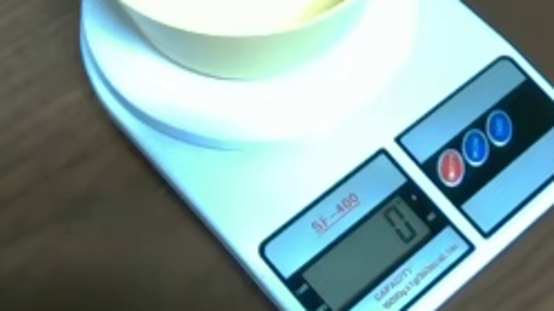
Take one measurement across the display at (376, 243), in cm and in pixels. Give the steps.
Actual span ≈ 5.0 cm
Endpoints: (318, 292), (414, 213)
Span in the image = √((414 - 318)² + (292 - 213)²) = 124 px
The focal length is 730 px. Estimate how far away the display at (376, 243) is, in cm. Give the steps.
Depth = focal length · actual span / span in the image = 730 · 5.0 / 124 = 29.4 cm
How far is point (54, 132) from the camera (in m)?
0.313
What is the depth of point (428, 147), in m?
0.295
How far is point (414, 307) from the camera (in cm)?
27.4
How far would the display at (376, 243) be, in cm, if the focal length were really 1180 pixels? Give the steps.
Depth = focal length · actual span / span in the image = 1180 · 5.0 / 124 = 47.6 cm
